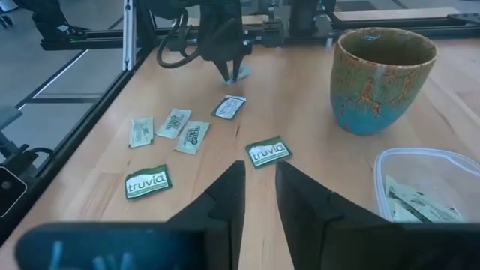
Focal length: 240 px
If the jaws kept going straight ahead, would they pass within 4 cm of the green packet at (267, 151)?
no
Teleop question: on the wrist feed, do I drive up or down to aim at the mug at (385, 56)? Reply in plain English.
Looks like up.
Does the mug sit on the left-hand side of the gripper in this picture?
no
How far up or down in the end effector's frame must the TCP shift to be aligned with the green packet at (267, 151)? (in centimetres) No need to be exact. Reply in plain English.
Move the gripper 7 cm down.
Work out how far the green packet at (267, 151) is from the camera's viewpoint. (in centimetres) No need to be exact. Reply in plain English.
31 cm.
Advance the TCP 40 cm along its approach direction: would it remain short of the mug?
no
